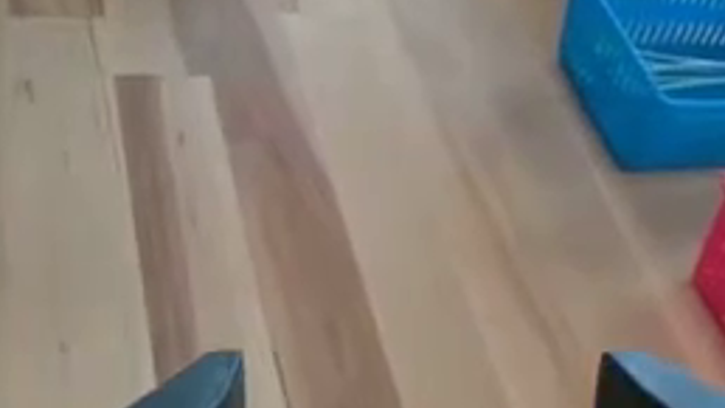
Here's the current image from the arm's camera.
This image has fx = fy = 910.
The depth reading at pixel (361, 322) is 361 mm.
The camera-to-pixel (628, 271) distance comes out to 414 mm.
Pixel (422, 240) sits 397 mm from the camera.
